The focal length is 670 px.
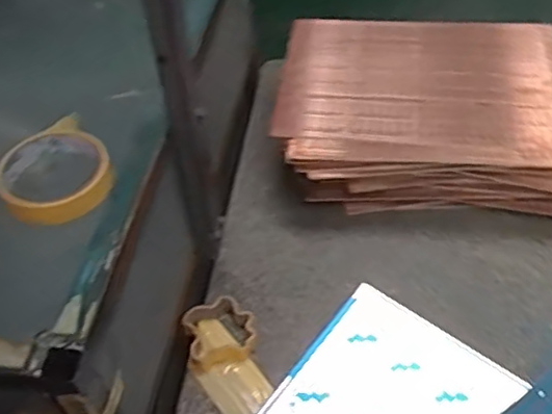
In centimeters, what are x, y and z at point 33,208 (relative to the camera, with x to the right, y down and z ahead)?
(-18.3, 0.1, 50.8)

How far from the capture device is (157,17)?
0.557m

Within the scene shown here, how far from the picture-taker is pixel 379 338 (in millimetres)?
695

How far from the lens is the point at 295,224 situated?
2.607 ft

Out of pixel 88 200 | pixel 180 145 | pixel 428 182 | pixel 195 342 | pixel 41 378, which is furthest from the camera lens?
pixel 428 182

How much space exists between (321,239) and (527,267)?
0.763 ft

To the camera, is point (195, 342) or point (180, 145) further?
point (195, 342)

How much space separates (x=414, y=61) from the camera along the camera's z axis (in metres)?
0.845

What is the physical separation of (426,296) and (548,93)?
0.285 metres

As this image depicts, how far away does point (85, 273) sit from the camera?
1.584 feet

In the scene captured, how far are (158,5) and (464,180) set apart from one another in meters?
0.400

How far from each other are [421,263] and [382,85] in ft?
0.720

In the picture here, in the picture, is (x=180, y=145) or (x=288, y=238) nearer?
(x=180, y=145)

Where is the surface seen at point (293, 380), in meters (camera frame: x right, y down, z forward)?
(0.018, 0.174, 0.674)

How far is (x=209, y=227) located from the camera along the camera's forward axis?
706mm

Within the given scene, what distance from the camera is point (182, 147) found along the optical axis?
2.004 feet

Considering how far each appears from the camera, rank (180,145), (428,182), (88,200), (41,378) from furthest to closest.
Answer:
(428,182), (180,145), (88,200), (41,378)

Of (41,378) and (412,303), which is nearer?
(41,378)

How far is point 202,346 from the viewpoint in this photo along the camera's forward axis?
694 millimetres

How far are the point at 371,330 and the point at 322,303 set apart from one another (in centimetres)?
6.5

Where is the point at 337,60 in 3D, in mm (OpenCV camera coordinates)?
(78, -186, 854)

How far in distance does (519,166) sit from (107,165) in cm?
44.5

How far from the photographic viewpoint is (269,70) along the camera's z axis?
1.016 meters
